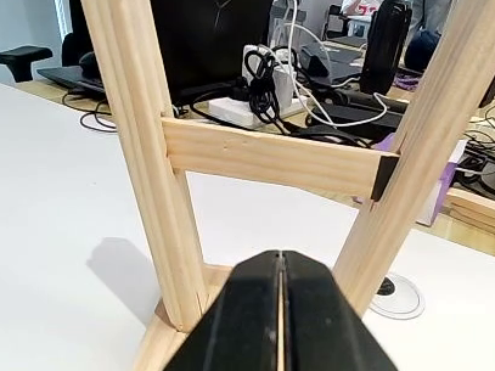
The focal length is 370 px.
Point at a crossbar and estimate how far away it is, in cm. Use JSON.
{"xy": [268, 158], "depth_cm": 17.6}
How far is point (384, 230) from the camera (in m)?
0.191
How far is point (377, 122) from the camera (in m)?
0.673
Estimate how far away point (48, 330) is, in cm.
24.1
